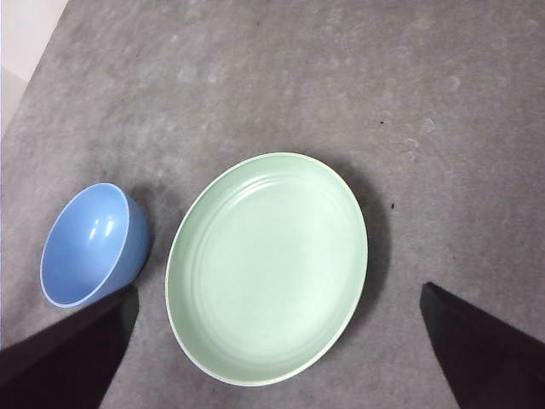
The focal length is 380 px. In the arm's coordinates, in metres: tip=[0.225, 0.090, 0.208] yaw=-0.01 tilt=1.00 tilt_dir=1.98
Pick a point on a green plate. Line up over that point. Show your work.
Green plate: pixel (267, 259)
Spot straight below the gripper: (425, 360)
Gap right in the picture ≈ -0.121 m
Gap up in the picture ≈ 0.090 m
Picture right, in the arm's axes = (cos(yaw), sin(yaw)) = (cos(-0.01), sin(-0.01)) = (1.000, -0.010)
Picture up, in the arm's axes = (-sin(yaw), cos(yaw)) = (0.010, 1.000)
Move = gap right × picture right + gap up × picture up = -0.121 × (1.000, -0.010) + 0.090 × (0.010, 1.000) = (-0.120, 0.091) m
Target = tip + move = (0.225, 0.090) + (-0.120, 0.091) = (0.105, 0.181) m
Length of the move = √((-0.120)² + 0.091²) = 0.151 m
Already lined up (within 0.02 m)? 0.151 ≥ 0.02, so no
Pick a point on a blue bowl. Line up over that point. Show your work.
Blue bowl: pixel (97, 243)
Spot straight below the gripper: (425, 360)
Gap right in the picture ≈ -0.348 m
Gap up in the picture ≈ 0.146 m
Picture right, in the arm's axes = (cos(yaw), sin(yaw)) = (cos(-0.01), sin(-0.01)) = (1.000, -0.010)
Picture up, in the arm's axes = (-sin(yaw), cos(yaw)) = (0.010, 1.000)
Move = gap right × picture right + gap up × picture up = -0.348 × (1.000, -0.010) + 0.146 × (0.010, 1.000) = (-0.347, 0.149) m
Target = tip + move = (0.225, 0.090) + (-0.347, 0.149) = (-0.122, 0.239) m
Length of the move = √((-0.347)² + 0.149²) = 0.378 m
Already lined up (within 0.02 m)? 0.378 ≥ 0.02, so no
